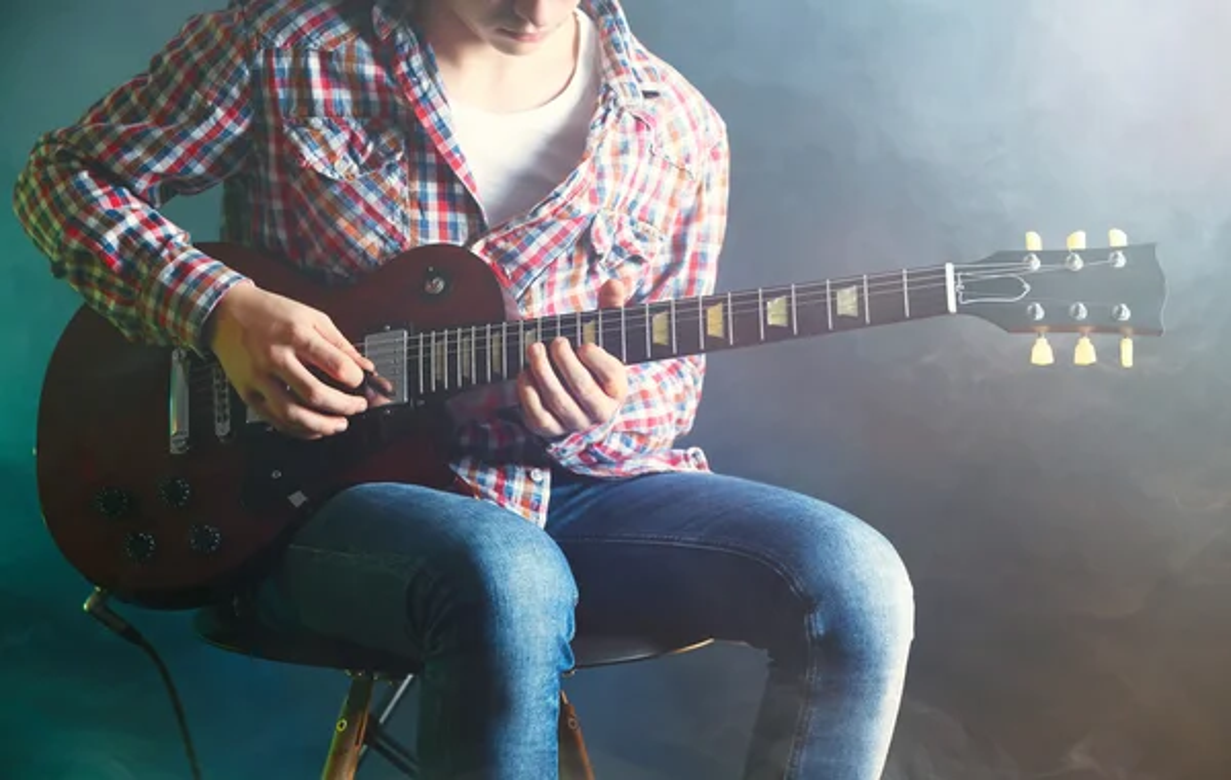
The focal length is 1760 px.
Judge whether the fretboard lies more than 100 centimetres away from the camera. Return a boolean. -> true
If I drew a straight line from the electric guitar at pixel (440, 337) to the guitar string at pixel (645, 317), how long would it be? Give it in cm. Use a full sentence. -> The distance from the electric guitar at pixel (440, 337) to the guitar string at pixel (645, 317) is 18 centimetres.
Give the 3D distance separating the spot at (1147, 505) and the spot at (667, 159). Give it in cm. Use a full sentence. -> The 3D distance between the spot at (1147, 505) and the spot at (667, 159) comes to 52 centimetres.
